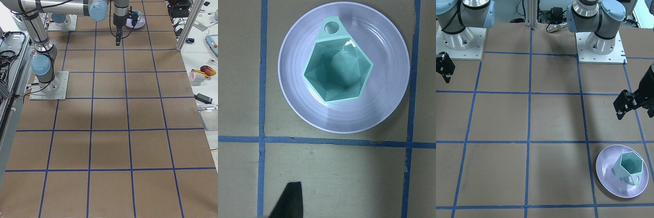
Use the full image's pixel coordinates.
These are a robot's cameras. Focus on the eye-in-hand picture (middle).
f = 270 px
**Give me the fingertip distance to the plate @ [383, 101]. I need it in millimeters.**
The distance separating the plate @ [383, 101] from the fingertips is 269 mm.

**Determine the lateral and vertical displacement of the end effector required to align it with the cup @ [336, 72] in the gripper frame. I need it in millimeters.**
To point right at the cup @ [336, 72], I need to shift 54 mm to the left and 56 mm up.

